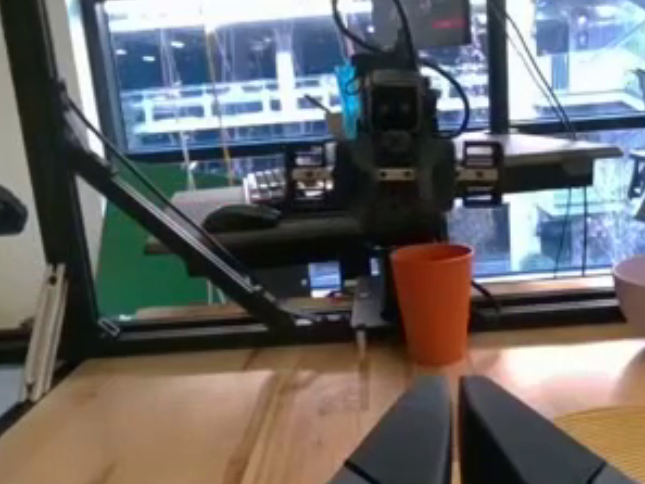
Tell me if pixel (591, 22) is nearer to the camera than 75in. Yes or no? no
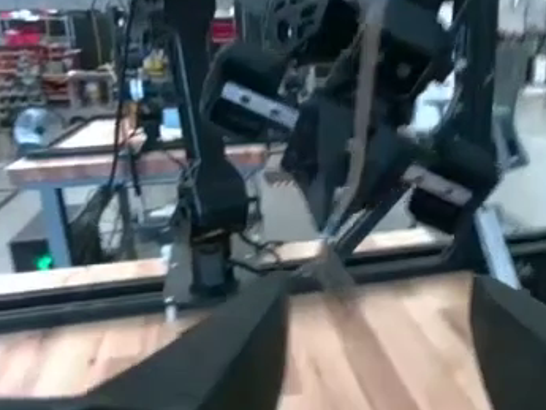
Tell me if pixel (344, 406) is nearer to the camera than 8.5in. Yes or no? no
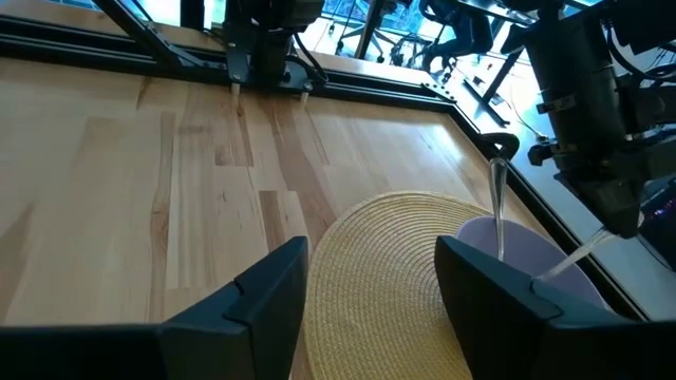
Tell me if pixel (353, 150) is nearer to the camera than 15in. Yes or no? no
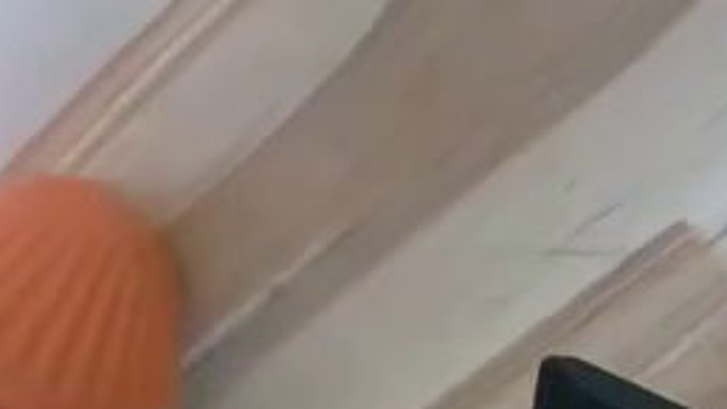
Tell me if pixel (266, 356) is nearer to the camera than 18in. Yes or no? yes
